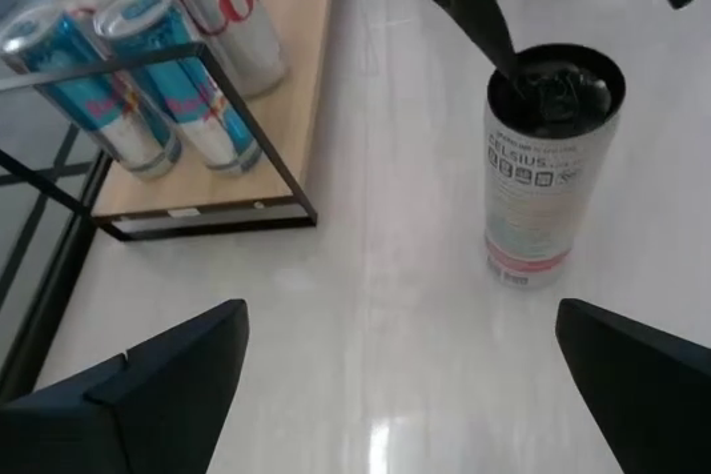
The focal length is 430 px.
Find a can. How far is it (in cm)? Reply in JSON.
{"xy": [541, 171], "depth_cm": 19.9}
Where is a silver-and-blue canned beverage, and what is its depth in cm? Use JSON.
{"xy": [41, 44], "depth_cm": 27.5}
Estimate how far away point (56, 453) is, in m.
0.049
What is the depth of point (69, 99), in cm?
29.9
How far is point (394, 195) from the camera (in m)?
0.375
